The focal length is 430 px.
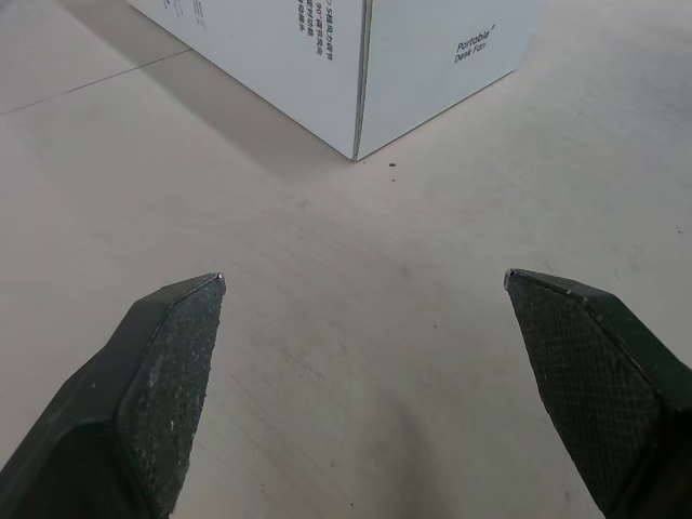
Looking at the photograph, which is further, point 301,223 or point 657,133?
point 657,133

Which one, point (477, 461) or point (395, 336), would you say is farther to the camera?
point (395, 336)

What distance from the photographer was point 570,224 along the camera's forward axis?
193 mm

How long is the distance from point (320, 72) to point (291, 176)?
49 mm

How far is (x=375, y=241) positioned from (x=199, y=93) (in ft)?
0.496

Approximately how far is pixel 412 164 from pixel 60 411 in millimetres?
189

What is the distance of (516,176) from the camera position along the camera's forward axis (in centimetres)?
21.3

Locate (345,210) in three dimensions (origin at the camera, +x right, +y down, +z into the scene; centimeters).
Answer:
(-0.1, -2.3, 19.3)

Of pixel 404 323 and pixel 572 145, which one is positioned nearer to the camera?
pixel 404 323

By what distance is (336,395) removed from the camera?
0.138 metres

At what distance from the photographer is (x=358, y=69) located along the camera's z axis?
17.5cm

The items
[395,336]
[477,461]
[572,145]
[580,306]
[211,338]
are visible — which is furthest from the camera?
[572,145]

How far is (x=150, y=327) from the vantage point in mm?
67

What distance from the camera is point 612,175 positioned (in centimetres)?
21.6

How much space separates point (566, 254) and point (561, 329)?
11.5cm

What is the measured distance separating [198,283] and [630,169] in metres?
0.227

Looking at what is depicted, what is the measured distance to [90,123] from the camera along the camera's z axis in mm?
229

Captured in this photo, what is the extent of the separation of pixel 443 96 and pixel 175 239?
159mm

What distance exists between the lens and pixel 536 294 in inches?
3.47

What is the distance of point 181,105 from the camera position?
9.56 inches

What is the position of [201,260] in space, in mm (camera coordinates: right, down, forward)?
(-59, 0, 172)

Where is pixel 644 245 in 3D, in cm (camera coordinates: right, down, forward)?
(13.0, -0.7, 18.5)

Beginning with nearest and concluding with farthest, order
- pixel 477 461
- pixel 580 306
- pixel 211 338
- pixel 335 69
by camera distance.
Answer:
pixel 580 306, pixel 211 338, pixel 477 461, pixel 335 69
